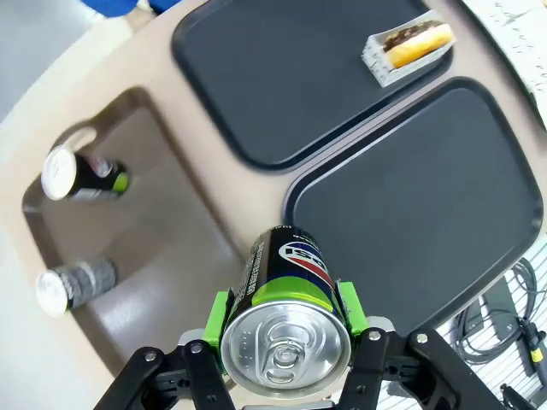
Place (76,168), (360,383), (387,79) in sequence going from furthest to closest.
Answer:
1. (387,79)
2. (76,168)
3. (360,383)

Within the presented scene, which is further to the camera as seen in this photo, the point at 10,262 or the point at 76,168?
the point at 10,262

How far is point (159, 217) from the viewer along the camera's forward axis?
0.380 m

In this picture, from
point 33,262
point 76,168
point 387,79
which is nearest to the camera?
point 76,168

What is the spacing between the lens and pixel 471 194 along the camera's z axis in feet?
1.144

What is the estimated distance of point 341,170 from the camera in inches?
14.24

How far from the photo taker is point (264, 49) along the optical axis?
36.1 centimetres

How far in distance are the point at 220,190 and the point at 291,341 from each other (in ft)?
0.944

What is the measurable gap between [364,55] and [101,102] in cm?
36.8

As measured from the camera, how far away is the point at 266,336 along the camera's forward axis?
107 mm

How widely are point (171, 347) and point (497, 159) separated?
52.2 cm

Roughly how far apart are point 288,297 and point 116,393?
6.8 centimetres

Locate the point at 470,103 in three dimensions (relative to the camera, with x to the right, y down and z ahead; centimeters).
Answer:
(26.7, -14.2, 34.3)

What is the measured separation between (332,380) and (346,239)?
0.878ft

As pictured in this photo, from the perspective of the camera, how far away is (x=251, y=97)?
365 mm

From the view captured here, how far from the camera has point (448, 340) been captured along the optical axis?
0.508 metres

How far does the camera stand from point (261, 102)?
36.5 cm

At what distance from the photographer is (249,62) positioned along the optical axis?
0.364 meters

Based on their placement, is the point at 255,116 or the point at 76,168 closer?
the point at 76,168

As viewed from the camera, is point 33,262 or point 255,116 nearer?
point 255,116

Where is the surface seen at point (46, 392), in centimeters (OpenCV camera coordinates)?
(-46.6, 37.7, 42.7)

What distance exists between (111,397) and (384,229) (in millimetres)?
343

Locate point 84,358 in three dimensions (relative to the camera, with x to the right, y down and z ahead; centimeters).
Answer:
(-31.5, 24.9, 40.6)
